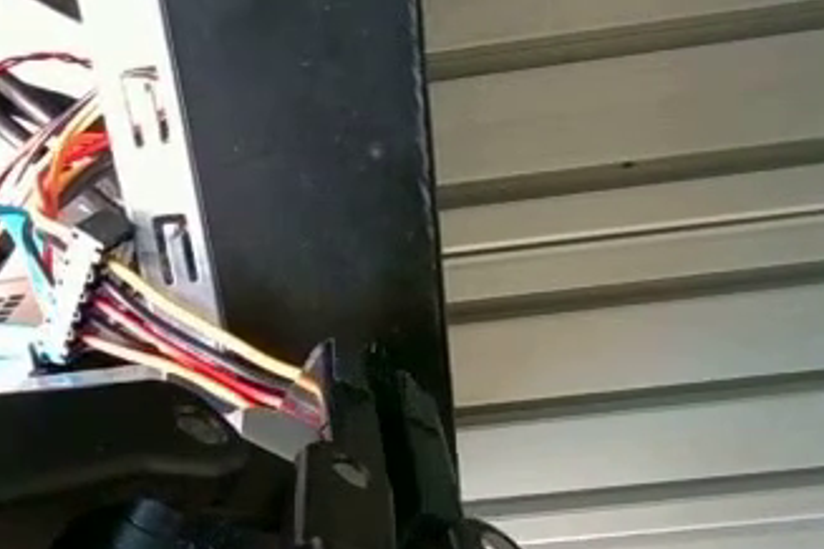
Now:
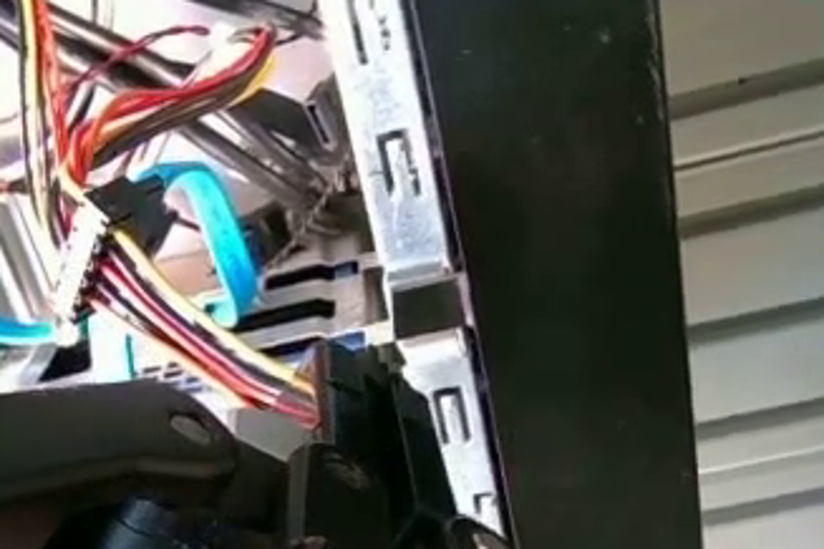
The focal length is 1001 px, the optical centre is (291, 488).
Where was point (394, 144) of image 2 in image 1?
[171, 225]
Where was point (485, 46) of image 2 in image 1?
[256, 146]
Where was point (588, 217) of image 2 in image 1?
[359, 325]
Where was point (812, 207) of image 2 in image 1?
[686, 296]
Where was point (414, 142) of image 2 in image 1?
[190, 226]
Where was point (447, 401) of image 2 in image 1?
hidden
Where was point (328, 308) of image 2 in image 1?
hidden
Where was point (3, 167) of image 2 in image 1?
out of view
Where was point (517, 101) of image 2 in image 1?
[288, 204]
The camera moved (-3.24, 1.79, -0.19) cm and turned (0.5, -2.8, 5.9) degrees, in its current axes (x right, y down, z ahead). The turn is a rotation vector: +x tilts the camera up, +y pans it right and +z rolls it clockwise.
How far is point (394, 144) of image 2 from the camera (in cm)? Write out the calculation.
In image 1: (171, 225)
Lens distortion: small
Corrected for the turn = (171, 225) rotated by (-0.5, 2.8, -5.9) degrees = (195, 247)
Parallax in x = 195 - 394 = -199 px
Pixels from centre = 195 - 291 = -96 px
Depth = (focal length * move right - pixels from centre * move ahead) / parallax = (1001 * (-3.24) - (-96) * (-0.19)) / (-199) = (-3243.24 - 18.24) / (-199) = -3261.48 / (-199) = 16.4 cm
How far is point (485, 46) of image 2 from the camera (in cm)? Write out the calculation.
In image 1: (256, 146)
Lens distortion: small
Corrected for the turn = (256, 146) rotated by (-0.5, 2.8, -5.9) degrees = (271, 159)
Parallax in x = 271 - 485 = -214 px
Pixels from centre = 271 - 291 = -20 px
Depth = (focal length * move right - pixels from centre * move ahead) / parallax = (1001 * (-3.24) - (-20) * (-0.19)) / (-214) = (-3243.24 - 3.8) / (-214) = -3247.04 / (-214) = 15.2 cm
